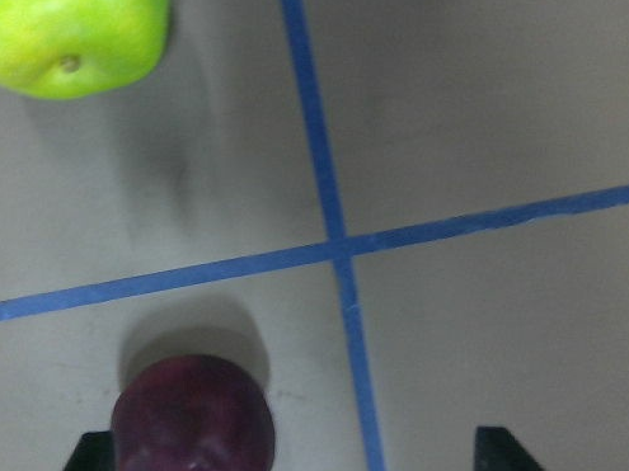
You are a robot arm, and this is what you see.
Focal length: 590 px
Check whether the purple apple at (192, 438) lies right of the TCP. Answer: no
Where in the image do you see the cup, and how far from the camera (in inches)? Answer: no cup visible
